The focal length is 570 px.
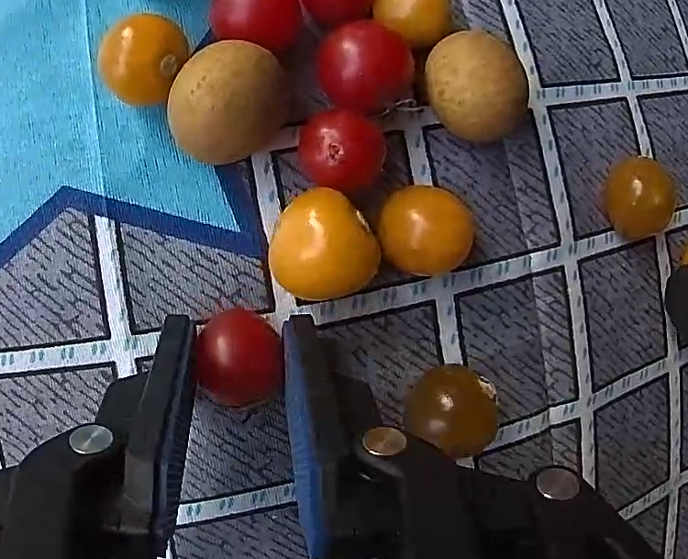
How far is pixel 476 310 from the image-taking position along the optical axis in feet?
0.480

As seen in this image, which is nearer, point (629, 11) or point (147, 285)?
point (147, 285)

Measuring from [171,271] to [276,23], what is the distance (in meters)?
0.064

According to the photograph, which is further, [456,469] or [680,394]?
[680,394]

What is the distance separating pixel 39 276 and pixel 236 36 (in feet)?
0.246

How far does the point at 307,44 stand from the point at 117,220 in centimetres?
6.5

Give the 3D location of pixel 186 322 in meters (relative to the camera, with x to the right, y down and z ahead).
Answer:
(-0.032, 0.009, 0.115)

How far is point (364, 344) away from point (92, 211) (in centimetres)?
7.4

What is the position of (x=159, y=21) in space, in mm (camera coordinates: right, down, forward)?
(-40, -57, 112)

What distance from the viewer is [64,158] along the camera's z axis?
0.124 meters

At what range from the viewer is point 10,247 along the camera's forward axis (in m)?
0.121

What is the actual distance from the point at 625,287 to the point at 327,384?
0.109m

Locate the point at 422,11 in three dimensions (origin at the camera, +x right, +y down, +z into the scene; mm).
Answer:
(21, -65, 128)

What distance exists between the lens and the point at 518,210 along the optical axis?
150mm

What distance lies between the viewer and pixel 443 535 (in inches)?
2.53

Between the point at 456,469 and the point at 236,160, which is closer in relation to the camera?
the point at 456,469

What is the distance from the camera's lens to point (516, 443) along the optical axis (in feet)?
0.488

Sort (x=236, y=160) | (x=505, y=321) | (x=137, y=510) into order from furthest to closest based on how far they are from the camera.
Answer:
(x=505, y=321), (x=236, y=160), (x=137, y=510)

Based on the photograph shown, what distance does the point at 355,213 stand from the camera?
0.122 meters

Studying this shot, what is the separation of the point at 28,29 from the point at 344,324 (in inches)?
4.45

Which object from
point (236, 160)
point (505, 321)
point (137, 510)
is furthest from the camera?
point (505, 321)

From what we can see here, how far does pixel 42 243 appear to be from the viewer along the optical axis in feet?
0.403

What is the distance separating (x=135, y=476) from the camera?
7.2cm
